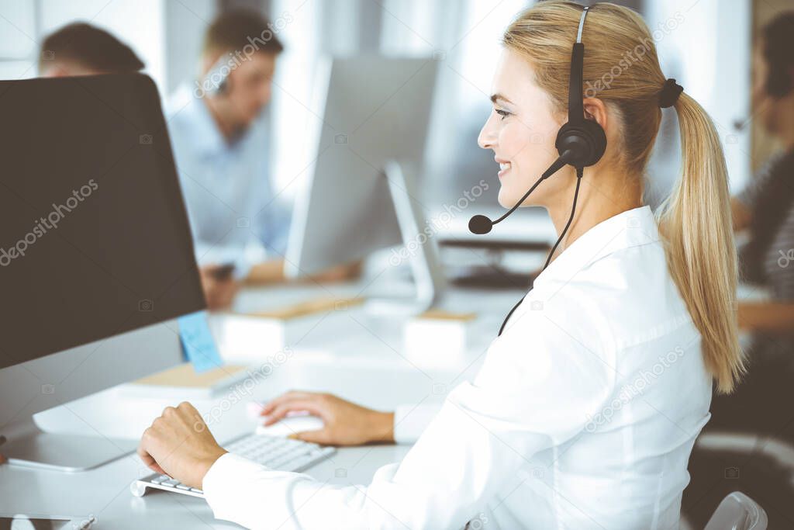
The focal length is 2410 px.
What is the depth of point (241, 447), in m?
3.051
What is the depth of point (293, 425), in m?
3.137
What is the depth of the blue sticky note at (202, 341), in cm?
324.8
